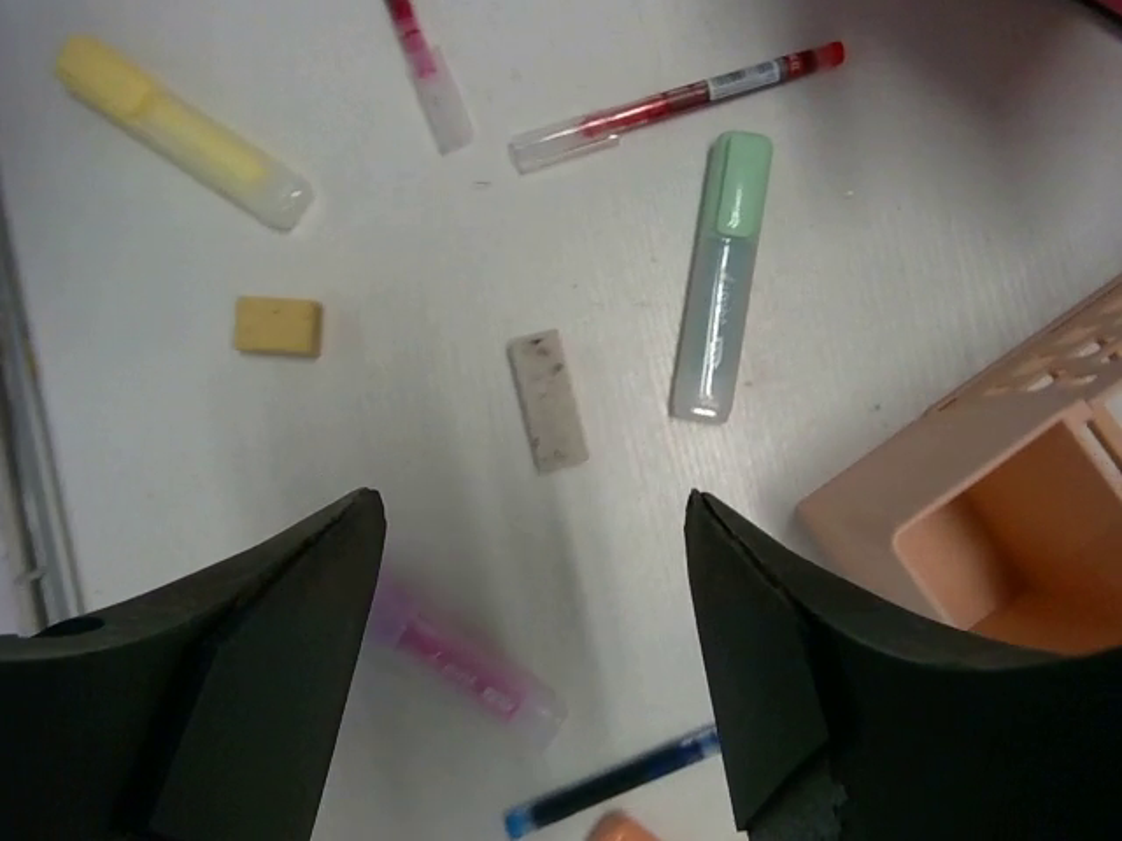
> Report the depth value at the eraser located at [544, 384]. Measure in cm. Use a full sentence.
Relative to the camera, the eraser located at [544, 384] sits at a depth of 27.6 cm.
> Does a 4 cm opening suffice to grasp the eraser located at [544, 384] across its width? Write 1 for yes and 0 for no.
1
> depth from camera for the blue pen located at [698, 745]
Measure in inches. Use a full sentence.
The blue pen located at [698, 745] appears at a camera distance of 10.9 in.
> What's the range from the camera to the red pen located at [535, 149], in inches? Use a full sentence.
From the viewpoint of this photo, the red pen located at [535, 149] is 11.3 in away.
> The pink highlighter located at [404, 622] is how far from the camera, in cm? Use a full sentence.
The pink highlighter located at [404, 622] is at a depth of 27.3 cm.
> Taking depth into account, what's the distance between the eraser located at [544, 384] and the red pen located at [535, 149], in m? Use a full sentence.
The actual distance between the eraser located at [544, 384] and the red pen located at [535, 149] is close to 0.100 m.
